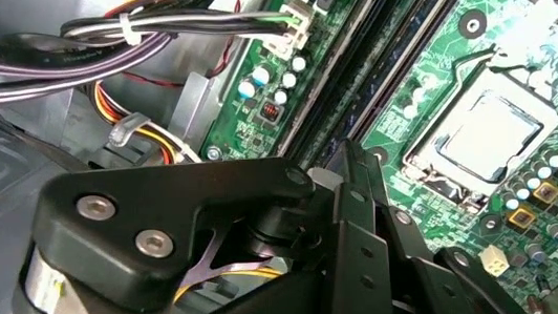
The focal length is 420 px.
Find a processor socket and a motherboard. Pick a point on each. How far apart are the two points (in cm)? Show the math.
Processor socket: pixel (492, 126), depth ≈ 19.6 cm
Motherboard: pixel (513, 139), depth ≈ 19.8 cm
Difference in the image plane ≈ 1.2 cm
Depth difference = 19.8 - 19.6 = 0.2 cm
Straight-line distance = √(difference in the image plane² + depth difference²) = √(1.2² + 0.2²) = 1.2 cm
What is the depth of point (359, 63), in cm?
18.5
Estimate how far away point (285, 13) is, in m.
0.159
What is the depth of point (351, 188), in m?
0.128
